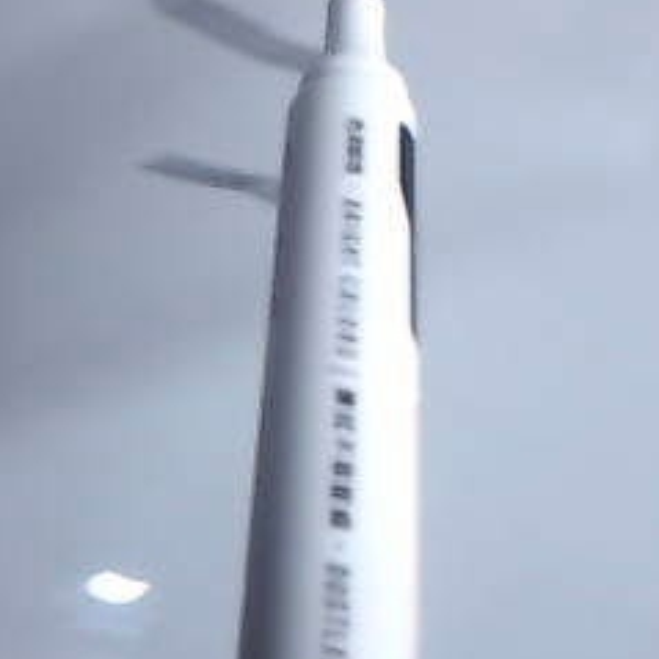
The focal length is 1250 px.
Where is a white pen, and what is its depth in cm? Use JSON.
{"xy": [329, 610], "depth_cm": 10.0}
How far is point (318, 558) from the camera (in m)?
0.102
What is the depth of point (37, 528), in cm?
35.7
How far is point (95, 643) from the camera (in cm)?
38.7
